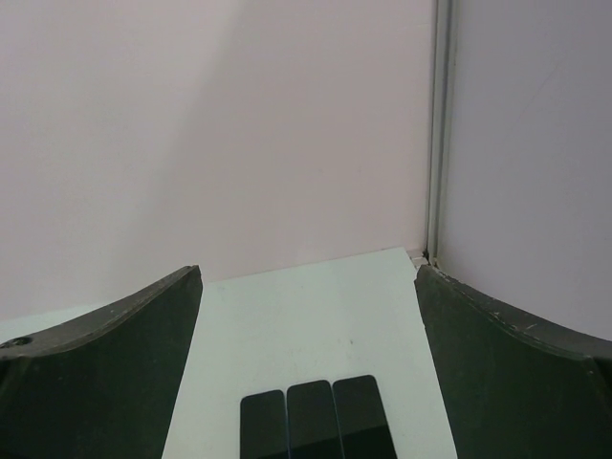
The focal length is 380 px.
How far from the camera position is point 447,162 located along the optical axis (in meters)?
0.706

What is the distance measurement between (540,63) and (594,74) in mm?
76

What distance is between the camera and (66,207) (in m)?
0.699

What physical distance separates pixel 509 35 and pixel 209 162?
1.638 ft

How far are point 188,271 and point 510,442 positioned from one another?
0.110 meters

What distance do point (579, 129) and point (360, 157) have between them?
364 millimetres

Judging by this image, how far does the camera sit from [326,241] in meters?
0.802

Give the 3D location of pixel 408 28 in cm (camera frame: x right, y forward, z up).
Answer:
(15.7, 59.2, 32.6)

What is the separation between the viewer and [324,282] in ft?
2.554

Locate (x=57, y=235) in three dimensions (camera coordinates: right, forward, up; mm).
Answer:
(-498, 730, -7)

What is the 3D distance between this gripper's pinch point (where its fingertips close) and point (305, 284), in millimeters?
639

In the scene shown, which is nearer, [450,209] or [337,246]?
[450,209]

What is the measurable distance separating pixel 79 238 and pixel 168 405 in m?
0.746

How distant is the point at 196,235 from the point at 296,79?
1.193 ft

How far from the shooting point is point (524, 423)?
76 mm

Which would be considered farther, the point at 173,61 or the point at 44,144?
the point at 44,144

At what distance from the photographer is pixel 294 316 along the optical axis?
71.7cm

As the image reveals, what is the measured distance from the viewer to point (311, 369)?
61.8 cm

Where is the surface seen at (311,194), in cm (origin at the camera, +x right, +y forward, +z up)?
(0.2, 73.6, 7.4)

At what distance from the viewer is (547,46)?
1.372 feet

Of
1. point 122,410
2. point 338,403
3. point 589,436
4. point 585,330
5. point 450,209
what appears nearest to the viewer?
point 589,436

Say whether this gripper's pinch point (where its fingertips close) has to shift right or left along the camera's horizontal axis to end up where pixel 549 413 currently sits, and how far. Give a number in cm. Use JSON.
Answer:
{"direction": "right", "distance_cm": 4.5}

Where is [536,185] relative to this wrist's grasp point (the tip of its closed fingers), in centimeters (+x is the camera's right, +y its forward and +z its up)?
(29.4, 32.9, 7.8)

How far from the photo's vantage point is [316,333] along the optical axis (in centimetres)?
67.5

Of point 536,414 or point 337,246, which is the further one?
point 337,246

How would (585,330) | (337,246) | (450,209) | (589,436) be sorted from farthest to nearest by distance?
1. (337,246)
2. (450,209)
3. (585,330)
4. (589,436)

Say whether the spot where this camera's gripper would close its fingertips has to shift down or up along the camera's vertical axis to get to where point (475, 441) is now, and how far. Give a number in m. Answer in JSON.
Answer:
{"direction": "down", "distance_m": 0.039}
